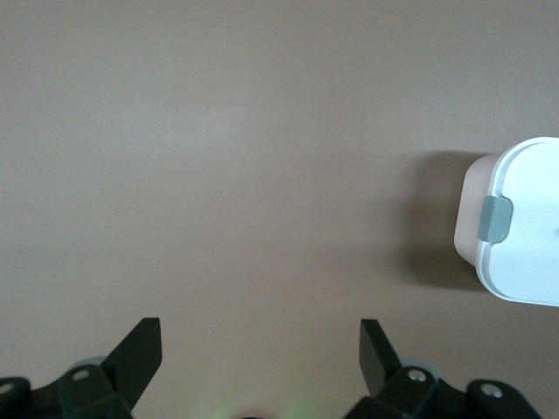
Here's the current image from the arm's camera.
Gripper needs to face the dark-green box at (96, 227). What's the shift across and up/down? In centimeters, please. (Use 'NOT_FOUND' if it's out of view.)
NOT_FOUND

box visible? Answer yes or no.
Yes

